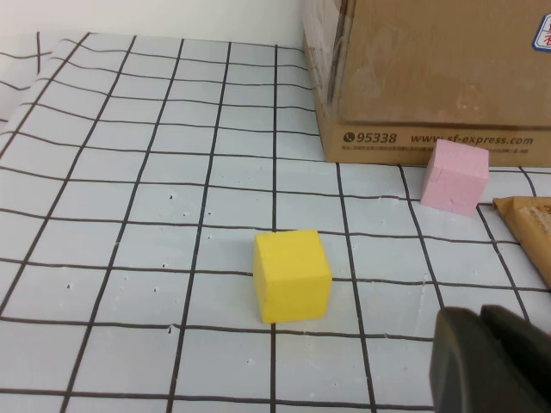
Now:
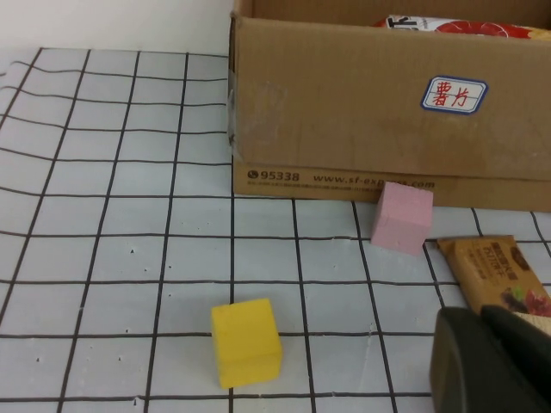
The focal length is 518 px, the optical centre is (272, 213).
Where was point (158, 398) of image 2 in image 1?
[195, 328]
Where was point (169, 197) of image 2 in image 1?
[209, 155]
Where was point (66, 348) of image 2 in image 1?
[99, 278]
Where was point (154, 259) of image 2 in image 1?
[193, 206]
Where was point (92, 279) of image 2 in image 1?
[129, 219]
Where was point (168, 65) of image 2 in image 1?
[211, 51]
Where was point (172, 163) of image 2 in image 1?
[213, 127]
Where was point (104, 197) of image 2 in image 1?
[144, 152]
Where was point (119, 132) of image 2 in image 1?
[161, 101]
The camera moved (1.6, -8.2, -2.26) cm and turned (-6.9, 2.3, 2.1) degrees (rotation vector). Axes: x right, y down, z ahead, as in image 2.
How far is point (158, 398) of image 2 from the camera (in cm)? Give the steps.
Match in image 1: (195, 328)
Lens distortion: small
Without the rotation = (195, 328) rotated by (6.9, -2.3, -2.1) degrees = (178, 268)
Parallax in y = 268 − 398 = -130 px
Pixels from centre = 268 − 213 = 55 px
Depth = (focal length × move down − pixels from centre × move ahead) / parallax = (518 × (-8.2) − 55 × (-2.26)) / (-130) = (-4247.6 − (-124.3)) / (-130) = -4123.3 / (-130) = 31.7 cm
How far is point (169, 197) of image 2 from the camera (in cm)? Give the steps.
Match in image 1: (209, 155)
Lens distortion: small
Without the rotation = (209, 155) rotated by (6.9, -2.3, -2.1) degrees = (183, 93)
Parallax in y = 93 − 197 = -104 px
Pixels from centre = 93 − 213 = -120 px
Depth = (focal length × move down − pixels from centre × move ahead) / parallax = (518 × (-8.2) − (-120) × (-2.26)) / (-104) = (-4247.6 − 271.2) / (-104) = -4518.8 / (-104) = 43.5 cm
